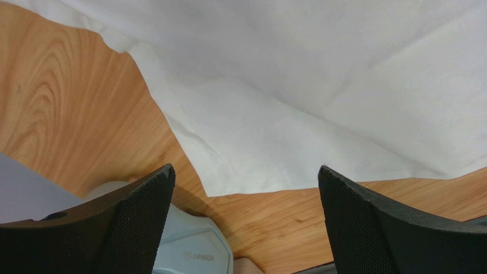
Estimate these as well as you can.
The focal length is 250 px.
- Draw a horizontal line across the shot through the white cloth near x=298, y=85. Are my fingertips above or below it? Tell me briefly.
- In the shot, the fingertips are below the white cloth near x=298, y=85.
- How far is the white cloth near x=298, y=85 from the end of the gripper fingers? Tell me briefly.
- My estimate: 3.1 inches.
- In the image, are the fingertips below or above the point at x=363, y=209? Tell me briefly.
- In the image, the fingertips are above the point at x=363, y=209.
